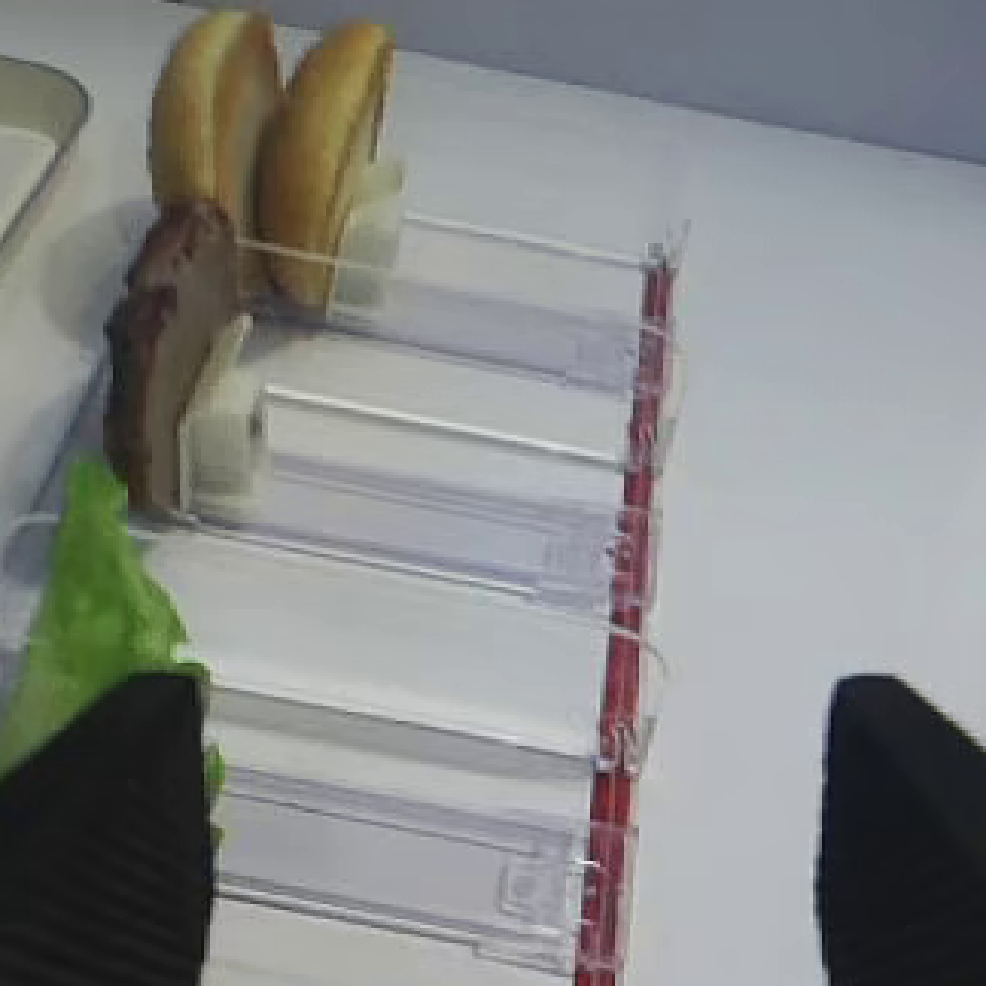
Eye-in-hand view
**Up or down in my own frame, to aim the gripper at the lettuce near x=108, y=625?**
Down

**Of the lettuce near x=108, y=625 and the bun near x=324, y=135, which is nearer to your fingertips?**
The lettuce

